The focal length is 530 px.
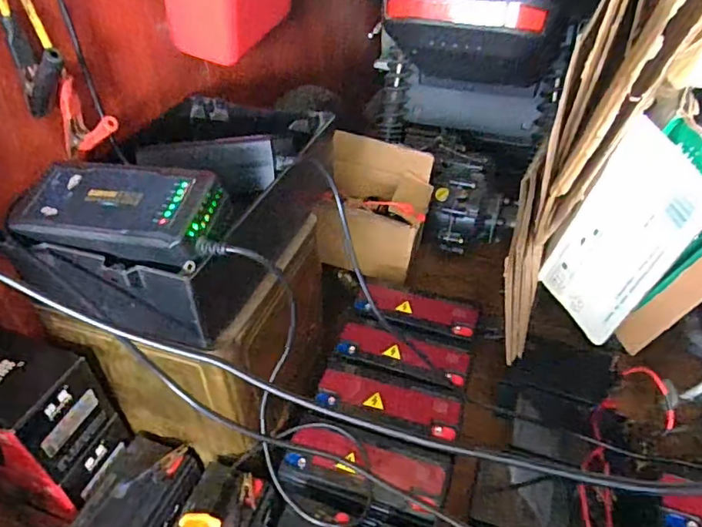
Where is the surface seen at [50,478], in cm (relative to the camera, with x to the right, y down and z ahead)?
(-30.0, 21.5, 53.3)

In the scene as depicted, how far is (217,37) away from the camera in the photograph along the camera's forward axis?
0.621 metres

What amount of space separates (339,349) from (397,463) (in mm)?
172

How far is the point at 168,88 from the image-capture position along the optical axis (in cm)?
67.7

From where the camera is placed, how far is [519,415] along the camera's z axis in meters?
0.722

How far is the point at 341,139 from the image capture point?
33.49 inches

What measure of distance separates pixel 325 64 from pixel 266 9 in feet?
1.497

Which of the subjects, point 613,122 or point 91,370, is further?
point 91,370

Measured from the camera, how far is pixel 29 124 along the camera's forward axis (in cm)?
50.9

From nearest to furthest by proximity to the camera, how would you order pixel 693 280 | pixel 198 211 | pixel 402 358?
pixel 198 211
pixel 693 280
pixel 402 358

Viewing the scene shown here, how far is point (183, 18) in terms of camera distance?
2.024 feet

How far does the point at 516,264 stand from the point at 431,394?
0.189 m

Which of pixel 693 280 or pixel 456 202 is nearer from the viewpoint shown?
pixel 693 280

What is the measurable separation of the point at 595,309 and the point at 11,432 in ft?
2.063

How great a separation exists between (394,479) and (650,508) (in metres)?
0.257

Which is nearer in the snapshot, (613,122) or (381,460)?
(613,122)

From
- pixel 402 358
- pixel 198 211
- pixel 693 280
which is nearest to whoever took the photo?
pixel 198 211

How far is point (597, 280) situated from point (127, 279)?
0.515 m

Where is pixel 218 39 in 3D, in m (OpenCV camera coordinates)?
(-0.154, -0.261, 0.622)

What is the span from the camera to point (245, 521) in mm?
542

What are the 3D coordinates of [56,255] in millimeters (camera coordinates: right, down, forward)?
(-255, -7, 462)

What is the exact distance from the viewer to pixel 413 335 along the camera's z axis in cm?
71.2

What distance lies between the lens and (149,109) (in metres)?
0.656
